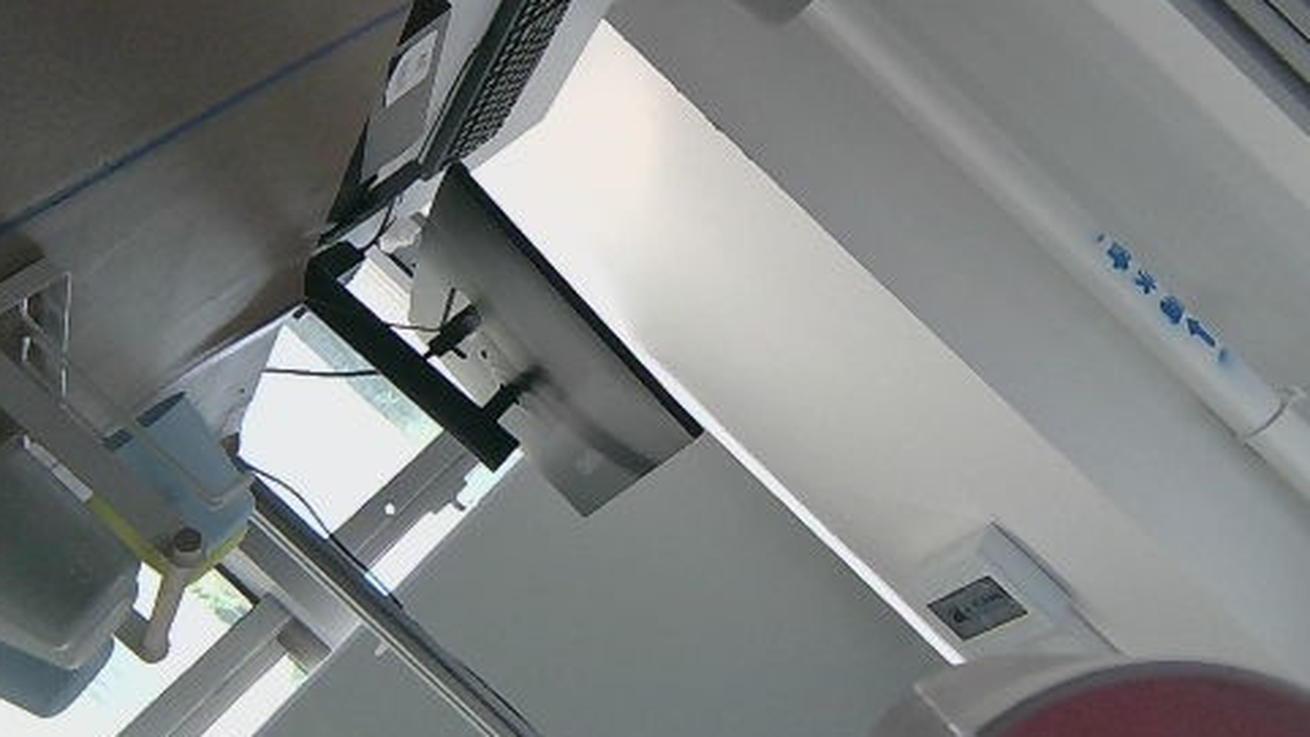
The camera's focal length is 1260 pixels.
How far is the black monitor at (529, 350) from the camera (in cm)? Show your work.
Real span ≈ 31.3 cm
Opposite edges: (423, 235), (643, 475)
Span in the image = √((643 − 423)² + (475 − 235)²) = 326 px
Depth = focal length × real span / span in the image = 1260 × 31.3 / 326 = 121.0 cm
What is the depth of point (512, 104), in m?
1.599
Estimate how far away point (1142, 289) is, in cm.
257.2
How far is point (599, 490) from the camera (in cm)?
136.3
